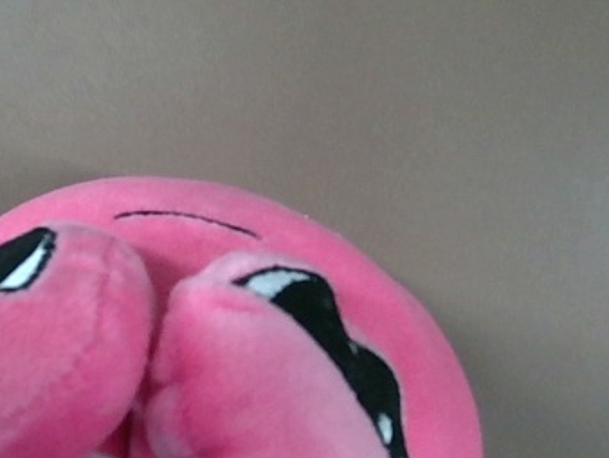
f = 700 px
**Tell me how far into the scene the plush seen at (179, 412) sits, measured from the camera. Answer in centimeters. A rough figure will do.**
Along the camera's viewing axis, the plush seen at (179, 412) is 11cm out.

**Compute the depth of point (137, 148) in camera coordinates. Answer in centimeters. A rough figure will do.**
Measured from the camera, point (137, 148) is 26cm away.

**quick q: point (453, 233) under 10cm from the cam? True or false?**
False

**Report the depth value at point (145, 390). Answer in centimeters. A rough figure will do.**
The distance from the camera to point (145, 390) is 11cm.

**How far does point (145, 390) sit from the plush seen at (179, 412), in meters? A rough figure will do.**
The distance of the plush seen at (179, 412) from point (145, 390) is about 0.01m.

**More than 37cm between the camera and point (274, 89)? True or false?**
False

